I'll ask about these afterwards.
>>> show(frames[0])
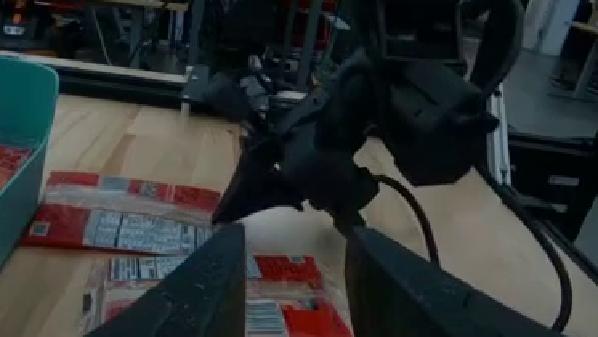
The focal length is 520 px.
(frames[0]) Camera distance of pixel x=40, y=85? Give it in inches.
16.0 inches.
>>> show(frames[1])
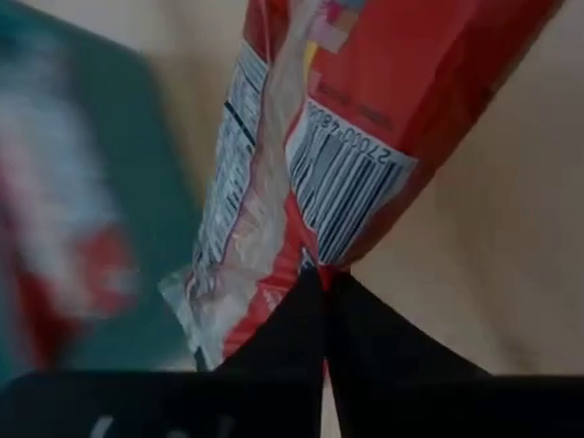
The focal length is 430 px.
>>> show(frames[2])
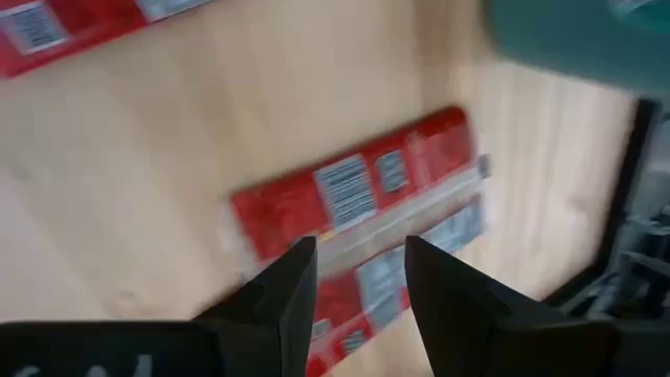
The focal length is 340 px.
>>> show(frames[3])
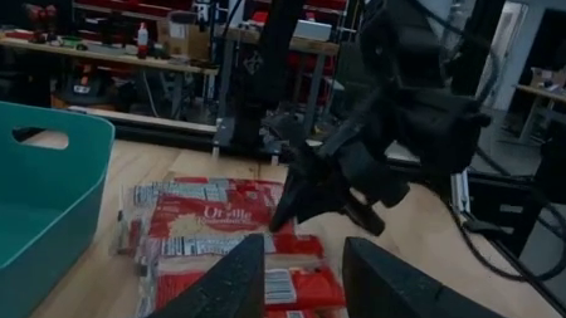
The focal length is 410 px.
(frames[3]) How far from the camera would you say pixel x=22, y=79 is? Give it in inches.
103.2 inches.
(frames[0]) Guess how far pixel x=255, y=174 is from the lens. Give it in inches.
16.9 inches.
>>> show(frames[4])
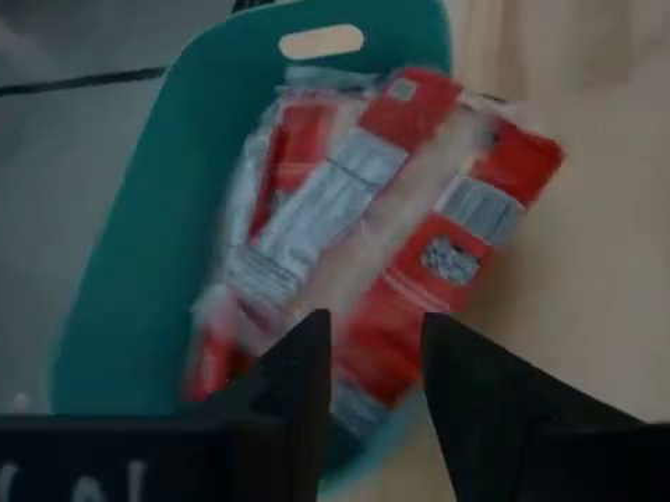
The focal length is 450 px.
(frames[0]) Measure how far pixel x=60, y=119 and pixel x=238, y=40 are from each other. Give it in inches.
9.8 inches.
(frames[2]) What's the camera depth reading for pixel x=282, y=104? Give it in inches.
6.8 inches.
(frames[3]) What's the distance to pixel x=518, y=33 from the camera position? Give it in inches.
198.7 inches.
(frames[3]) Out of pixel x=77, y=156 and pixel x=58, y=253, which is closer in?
Pixel x=58, y=253.
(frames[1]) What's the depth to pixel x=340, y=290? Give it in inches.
3.6 inches.
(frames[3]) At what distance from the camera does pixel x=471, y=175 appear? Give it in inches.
31.3 inches.
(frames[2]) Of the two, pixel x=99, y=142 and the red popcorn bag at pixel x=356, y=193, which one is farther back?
The red popcorn bag at pixel x=356, y=193.
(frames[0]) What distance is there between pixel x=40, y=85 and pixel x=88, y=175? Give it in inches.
4.8 inches.
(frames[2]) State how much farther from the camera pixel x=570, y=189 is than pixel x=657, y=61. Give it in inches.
8.1 inches.
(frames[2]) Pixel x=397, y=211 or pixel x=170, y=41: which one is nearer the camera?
Pixel x=170, y=41.
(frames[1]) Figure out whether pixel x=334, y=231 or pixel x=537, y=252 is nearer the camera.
Pixel x=334, y=231.
